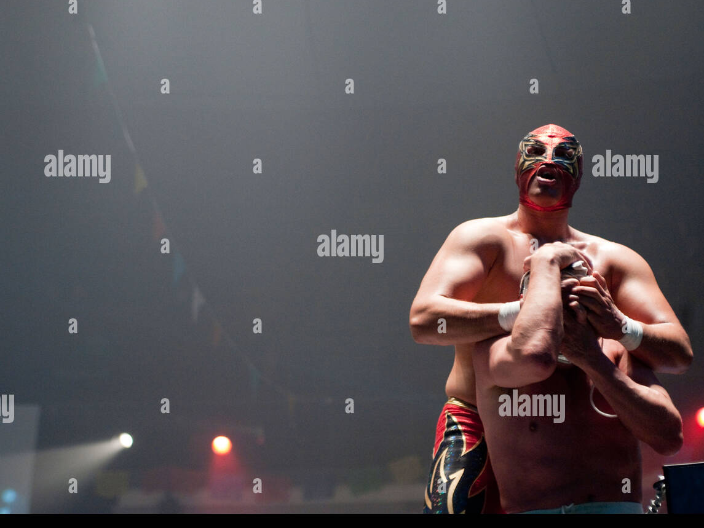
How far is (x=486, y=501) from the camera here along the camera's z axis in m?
2.89

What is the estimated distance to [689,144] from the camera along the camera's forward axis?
5092 millimetres

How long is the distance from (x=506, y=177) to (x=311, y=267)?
152 cm

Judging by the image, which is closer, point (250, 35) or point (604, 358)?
point (604, 358)

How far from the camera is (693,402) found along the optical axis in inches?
192

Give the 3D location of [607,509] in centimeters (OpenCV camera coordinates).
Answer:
(92, 88, 264)

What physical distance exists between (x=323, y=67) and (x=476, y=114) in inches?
44.1

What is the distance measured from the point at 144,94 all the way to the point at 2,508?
120 inches

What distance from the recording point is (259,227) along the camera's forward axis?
5249mm

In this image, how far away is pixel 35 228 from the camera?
5304mm

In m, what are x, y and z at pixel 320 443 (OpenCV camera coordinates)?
(-0.22, 1.24, 5.11)

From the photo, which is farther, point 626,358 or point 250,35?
point 250,35

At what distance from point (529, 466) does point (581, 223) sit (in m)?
2.76

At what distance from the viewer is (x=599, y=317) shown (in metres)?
2.54

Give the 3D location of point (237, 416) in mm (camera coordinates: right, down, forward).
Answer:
(-799, 1065, 5154)

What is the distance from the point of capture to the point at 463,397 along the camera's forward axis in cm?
304

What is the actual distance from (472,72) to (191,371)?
2.87m

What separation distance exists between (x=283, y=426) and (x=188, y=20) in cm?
297

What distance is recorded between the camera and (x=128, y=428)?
5.14 metres

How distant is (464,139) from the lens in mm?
5242
